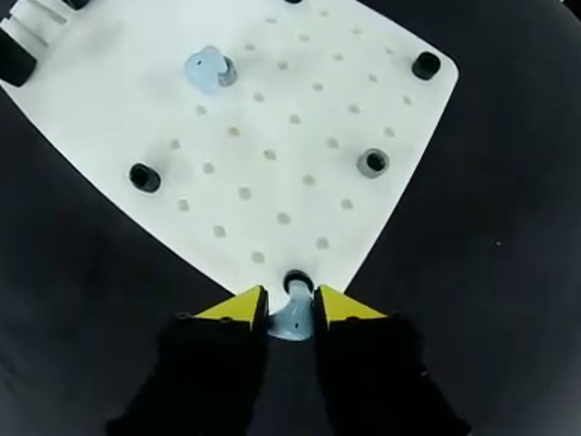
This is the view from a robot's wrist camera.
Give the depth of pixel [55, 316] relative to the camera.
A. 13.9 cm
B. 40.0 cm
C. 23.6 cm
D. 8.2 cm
A
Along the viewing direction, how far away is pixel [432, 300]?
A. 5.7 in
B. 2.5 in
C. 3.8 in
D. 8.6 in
A
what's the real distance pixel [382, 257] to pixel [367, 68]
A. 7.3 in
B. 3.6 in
B
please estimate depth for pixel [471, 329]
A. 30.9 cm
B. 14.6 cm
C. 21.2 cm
B
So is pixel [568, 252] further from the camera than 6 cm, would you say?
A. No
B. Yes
B
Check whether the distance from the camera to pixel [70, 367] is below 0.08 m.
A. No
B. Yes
A
